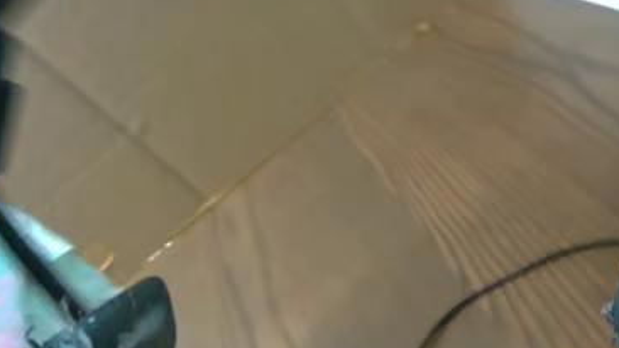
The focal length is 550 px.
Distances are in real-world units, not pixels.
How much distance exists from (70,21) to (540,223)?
667 mm

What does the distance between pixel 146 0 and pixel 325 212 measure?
0.392 metres

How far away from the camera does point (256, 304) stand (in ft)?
2.299

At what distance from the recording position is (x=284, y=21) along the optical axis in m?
0.838

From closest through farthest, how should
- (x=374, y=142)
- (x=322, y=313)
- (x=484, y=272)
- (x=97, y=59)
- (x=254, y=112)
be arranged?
(x=484, y=272) → (x=322, y=313) → (x=374, y=142) → (x=97, y=59) → (x=254, y=112)

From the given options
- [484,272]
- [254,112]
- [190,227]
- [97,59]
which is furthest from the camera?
[190,227]

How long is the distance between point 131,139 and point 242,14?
0.258 m

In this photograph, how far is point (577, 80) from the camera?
57.8cm

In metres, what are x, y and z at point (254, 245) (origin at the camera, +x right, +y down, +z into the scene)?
(-0.072, 0.098, 0.788)

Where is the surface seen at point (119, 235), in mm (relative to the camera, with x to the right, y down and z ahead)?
(-305, 98, 950)

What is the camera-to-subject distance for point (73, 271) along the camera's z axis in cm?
96.6

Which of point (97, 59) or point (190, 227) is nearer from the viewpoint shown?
point (97, 59)

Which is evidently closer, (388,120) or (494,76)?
(494,76)

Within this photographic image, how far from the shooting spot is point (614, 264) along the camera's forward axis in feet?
1.392

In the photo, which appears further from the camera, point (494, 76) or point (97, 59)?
point (97, 59)

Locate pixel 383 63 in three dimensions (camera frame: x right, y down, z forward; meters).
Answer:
(0.123, -0.183, 0.891)

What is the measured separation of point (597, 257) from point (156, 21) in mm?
655

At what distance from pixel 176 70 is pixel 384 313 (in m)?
0.493

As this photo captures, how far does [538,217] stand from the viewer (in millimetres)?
502

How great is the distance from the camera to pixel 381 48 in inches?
34.88

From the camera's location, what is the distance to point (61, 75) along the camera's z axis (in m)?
0.818

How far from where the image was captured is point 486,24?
0.769 m

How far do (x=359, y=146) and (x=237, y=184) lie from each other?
253mm
